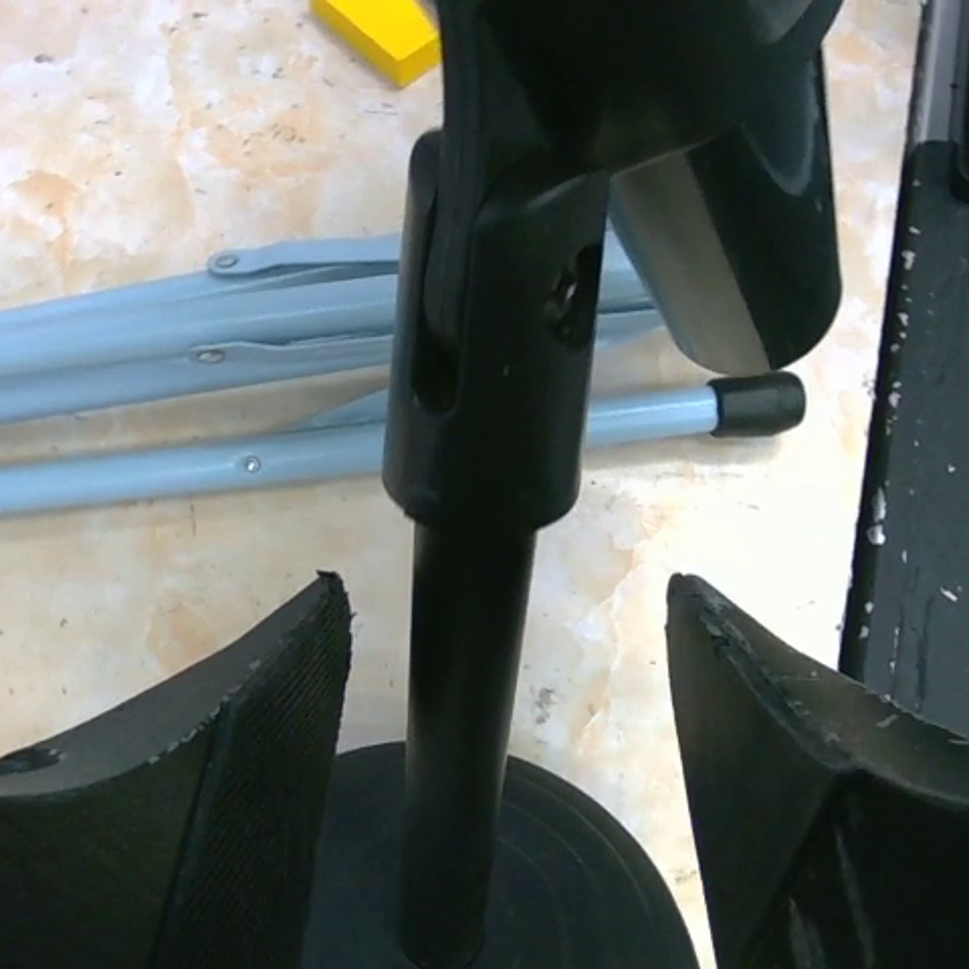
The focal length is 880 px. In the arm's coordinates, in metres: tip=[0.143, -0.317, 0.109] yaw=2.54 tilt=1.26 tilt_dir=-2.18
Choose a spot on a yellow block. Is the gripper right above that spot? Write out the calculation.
Yellow block: pixel (408, 59)
Spot straight below the gripper: (509, 598)
Gap right in the image ≈ -0.034 m
Gap up in the image ≈ 0.212 m
Image right, in the arm's axes = (cos(yaw), sin(yaw)) = (cos(2.54), sin(2.54)) = (-0.824, 0.566)
Image up, in the arm's axes = (-sin(yaw), cos(yaw)) = (-0.566, -0.824)
Move = gap right × image right + gap up × image up = -0.034 × (-0.824, 0.566) + 0.212 × (-0.566, -0.824) = (-0.092, -0.194) m
Goal = tip + move = (0.143, -0.317) + (-0.092, -0.194) = (0.051, -0.511) m
Distance to move = √((-0.092)² + (-0.194)²) = 0.215 m
Lined up (within 0.02 m)? 0.215 ≥ 0.02, so no
